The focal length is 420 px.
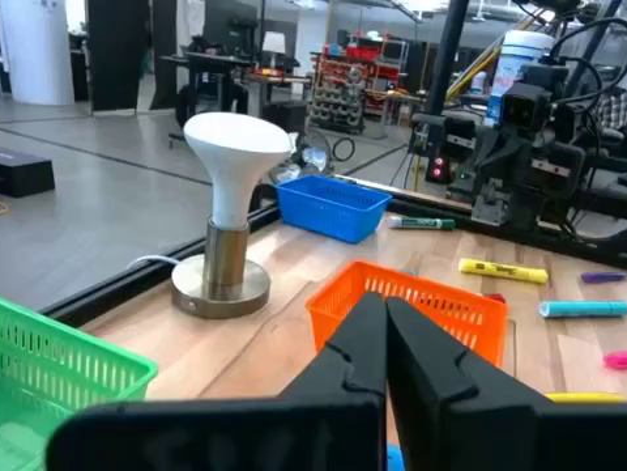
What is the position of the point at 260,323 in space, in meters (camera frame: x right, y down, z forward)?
(-0.040, 0.067, 0.327)

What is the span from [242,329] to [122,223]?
1867mm

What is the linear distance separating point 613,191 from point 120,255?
1700 millimetres

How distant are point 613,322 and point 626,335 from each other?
17mm

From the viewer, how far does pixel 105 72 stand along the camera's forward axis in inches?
135.51

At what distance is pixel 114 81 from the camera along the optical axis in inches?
138.41

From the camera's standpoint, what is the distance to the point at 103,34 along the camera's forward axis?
3.316 metres

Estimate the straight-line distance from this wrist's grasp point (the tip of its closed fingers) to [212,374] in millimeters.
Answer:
200

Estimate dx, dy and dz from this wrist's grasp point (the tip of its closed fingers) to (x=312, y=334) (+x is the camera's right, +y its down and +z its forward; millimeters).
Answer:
(-20, 54, 212)

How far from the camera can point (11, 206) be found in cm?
204.1

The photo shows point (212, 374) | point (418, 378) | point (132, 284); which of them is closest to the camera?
point (418, 378)

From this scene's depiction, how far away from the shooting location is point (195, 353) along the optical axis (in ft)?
0.957

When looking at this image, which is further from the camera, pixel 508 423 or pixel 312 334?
pixel 312 334

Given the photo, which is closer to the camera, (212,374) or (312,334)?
(212,374)

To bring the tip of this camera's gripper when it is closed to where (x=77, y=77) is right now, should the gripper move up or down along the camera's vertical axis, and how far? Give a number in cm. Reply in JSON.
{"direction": "up", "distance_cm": 135.9}

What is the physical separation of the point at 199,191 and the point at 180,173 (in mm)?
277

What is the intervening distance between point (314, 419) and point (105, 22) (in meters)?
3.931

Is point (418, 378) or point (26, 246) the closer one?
point (418, 378)

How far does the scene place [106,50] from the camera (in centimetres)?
337.1

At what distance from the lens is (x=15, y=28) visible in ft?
11.112

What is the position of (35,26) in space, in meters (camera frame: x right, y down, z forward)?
(-2.101, -1.585, 3.397)

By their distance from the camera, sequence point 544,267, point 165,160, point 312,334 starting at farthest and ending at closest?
point 165,160 → point 544,267 → point 312,334

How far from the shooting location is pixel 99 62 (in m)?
3.379

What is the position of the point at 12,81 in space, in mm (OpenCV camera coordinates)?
(-2386, -1222, 3569)

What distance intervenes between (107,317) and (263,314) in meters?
0.112

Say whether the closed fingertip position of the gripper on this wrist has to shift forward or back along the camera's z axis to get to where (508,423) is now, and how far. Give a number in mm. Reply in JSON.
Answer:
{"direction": "back", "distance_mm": 67}

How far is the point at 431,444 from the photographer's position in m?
0.064
